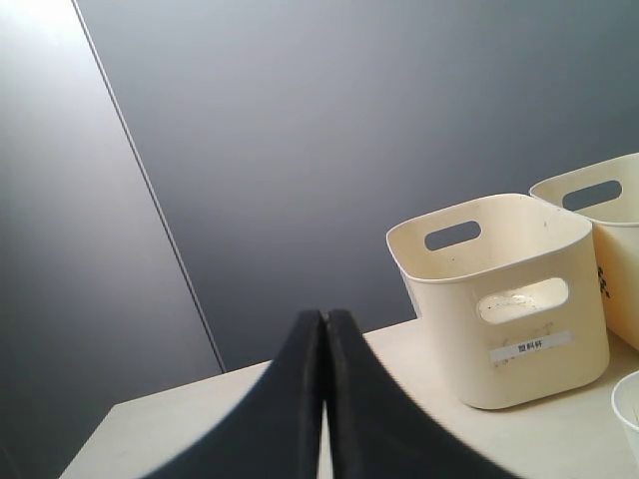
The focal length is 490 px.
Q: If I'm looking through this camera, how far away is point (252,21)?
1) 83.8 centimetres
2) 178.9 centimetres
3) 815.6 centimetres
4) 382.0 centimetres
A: 1
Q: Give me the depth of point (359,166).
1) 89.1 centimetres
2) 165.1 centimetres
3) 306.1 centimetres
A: 1
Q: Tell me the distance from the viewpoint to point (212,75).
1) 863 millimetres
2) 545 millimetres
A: 1
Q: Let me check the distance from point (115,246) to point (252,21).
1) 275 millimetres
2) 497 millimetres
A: 2
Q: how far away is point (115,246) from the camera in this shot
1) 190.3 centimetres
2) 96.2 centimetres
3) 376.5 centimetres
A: 2
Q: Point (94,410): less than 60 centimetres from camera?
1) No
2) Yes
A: 1
